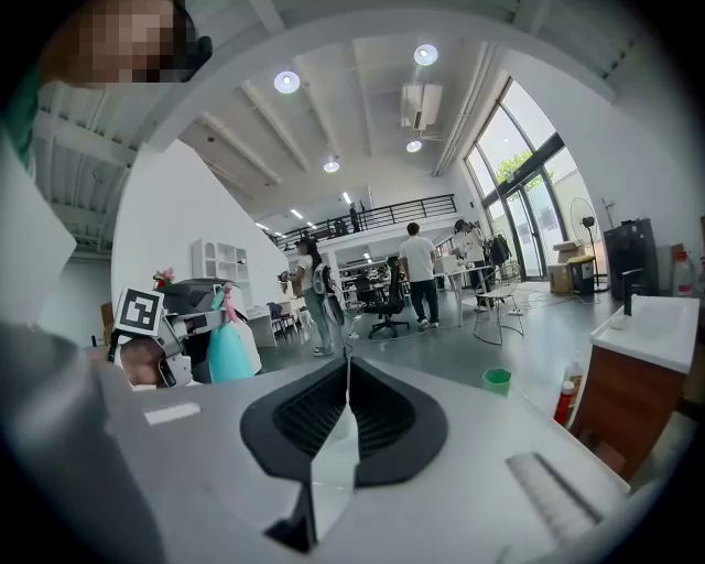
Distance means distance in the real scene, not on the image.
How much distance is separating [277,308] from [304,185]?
203.50 inches

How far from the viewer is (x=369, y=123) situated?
4.039 m

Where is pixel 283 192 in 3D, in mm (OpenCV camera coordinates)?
(-2742, -3509, 6284)

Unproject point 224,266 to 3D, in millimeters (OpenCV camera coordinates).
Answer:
(-2018, -156, 2315)

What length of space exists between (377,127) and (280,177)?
4.195 metres

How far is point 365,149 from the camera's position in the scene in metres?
5.205

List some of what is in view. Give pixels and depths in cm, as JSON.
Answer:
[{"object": "bottle", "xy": [229, 349], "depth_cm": 23.0}]

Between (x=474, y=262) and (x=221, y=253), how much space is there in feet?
13.020

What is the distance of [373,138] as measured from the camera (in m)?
4.666

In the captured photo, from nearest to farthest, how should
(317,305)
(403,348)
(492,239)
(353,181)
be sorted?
(403,348) → (317,305) → (492,239) → (353,181)

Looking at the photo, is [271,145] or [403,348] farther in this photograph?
[271,145]

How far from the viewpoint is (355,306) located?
5.797 metres

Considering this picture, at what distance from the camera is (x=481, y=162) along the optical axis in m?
3.507

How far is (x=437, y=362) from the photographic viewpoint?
1.280 m

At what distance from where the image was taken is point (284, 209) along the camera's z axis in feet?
21.197

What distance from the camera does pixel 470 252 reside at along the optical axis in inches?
89.23

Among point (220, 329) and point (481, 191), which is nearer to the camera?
point (220, 329)

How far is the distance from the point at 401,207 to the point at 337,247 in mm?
2726
